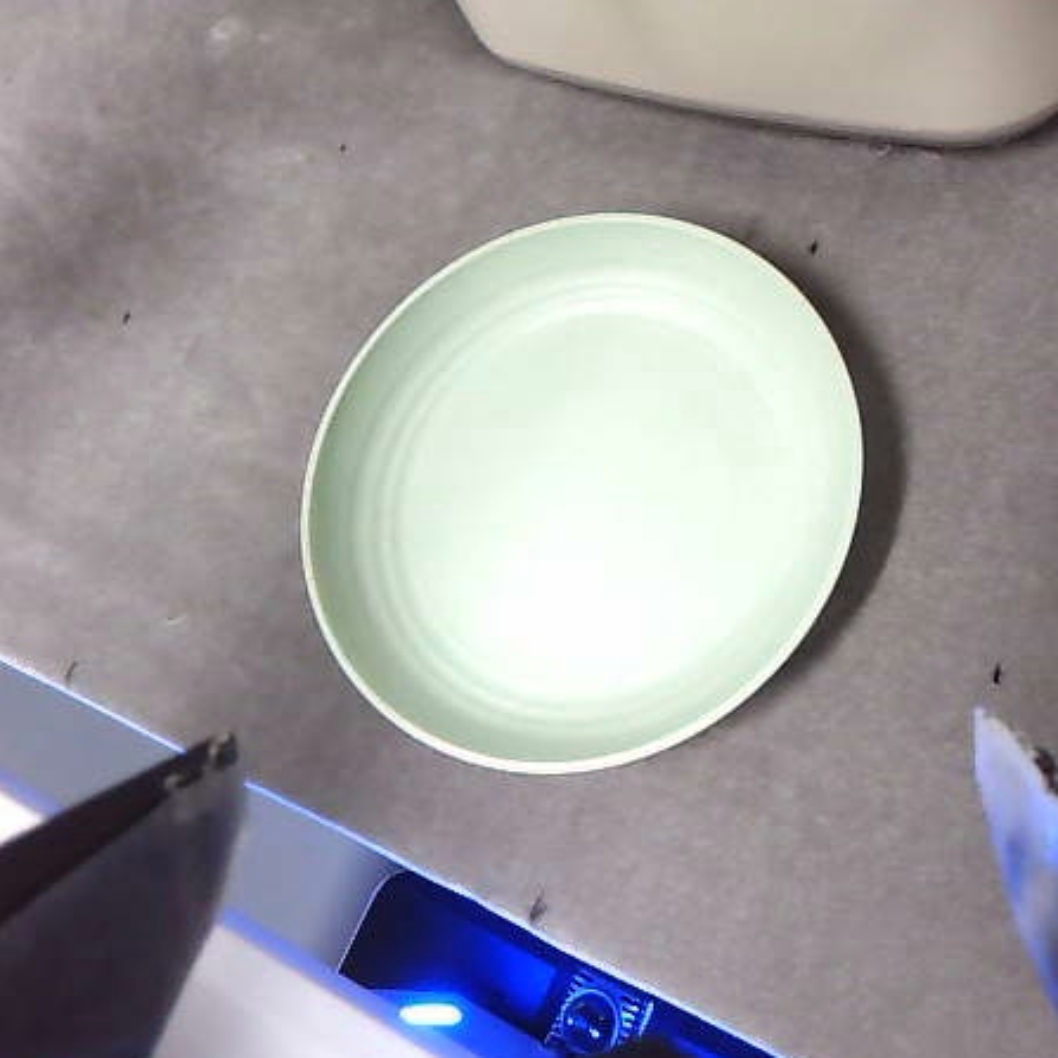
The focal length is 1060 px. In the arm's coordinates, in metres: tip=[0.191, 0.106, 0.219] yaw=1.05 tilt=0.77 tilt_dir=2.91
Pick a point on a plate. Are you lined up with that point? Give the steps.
Plate: at (585, 479)
Spot straight below the gripper: (800, 882)
Error right in the image ~ -0.068 m
Error up in the image ~ 0.137 m
Image right, in the arm's axes = (cos(yaw), sin(yaw)) = (cos(1.05), sin(1.05)) = (0.498, 0.867)
Image up, in the arm's axes = (-sin(yaw), cos(yaw)) = (-0.867, 0.498)
Move = error right * image right + error up * image up = -0.068 * (0.498, 0.867) + 0.137 * (-0.867, 0.498) = (-0.153, 0.009) m
New position = tip + move = (0.191, 0.106) + (-0.153, 0.009) = (0.038, 0.115) m
Length of the move = sqrt((-0.153)**2 + 0.009**2) = 0.153 m
Lined up (within 0.02 m)? 0.153 >= 0.02, so no
